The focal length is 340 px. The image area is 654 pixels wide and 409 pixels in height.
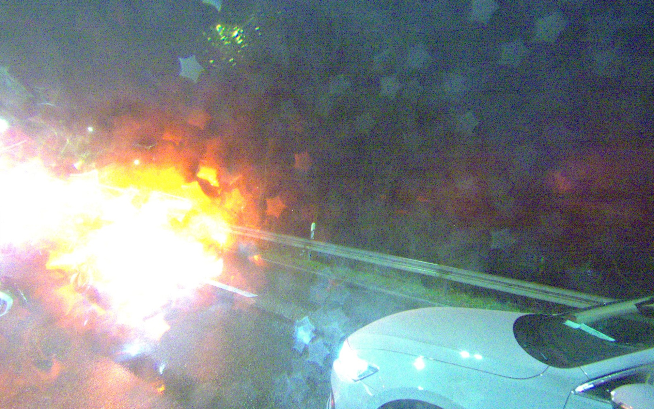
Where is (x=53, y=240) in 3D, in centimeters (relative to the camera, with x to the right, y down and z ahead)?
(-403, 37, 493)

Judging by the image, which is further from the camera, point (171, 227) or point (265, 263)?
point (265, 263)

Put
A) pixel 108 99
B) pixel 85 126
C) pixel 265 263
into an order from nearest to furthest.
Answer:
pixel 265 263
pixel 85 126
pixel 108 99

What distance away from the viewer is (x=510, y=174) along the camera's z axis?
23.3 m

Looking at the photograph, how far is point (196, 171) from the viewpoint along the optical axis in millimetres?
23155

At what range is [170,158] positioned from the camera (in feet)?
74.3

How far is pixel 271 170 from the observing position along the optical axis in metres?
18.0

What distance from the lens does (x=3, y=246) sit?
6122 mm

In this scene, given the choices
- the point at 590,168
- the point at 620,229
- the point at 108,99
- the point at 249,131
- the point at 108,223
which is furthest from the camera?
the point at 108,99

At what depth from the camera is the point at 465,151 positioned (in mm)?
12210

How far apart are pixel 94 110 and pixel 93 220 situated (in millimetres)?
45430

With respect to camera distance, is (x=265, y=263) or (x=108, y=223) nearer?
(x=108, y=223)

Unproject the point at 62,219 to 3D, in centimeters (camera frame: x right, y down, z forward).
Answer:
(-382, 8, 482)

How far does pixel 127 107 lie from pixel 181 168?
17529 mm

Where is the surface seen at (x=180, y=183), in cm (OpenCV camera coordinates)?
(-954, -188, 2160)

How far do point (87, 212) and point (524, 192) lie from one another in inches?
991

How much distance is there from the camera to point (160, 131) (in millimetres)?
35122

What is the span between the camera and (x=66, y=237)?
15.7ft

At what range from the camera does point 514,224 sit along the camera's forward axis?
22.9 metres

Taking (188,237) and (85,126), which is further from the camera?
(85,126)

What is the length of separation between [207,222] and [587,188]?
45.1 ft

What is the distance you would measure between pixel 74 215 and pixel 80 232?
15.9 inches

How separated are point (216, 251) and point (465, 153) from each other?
1065 cm
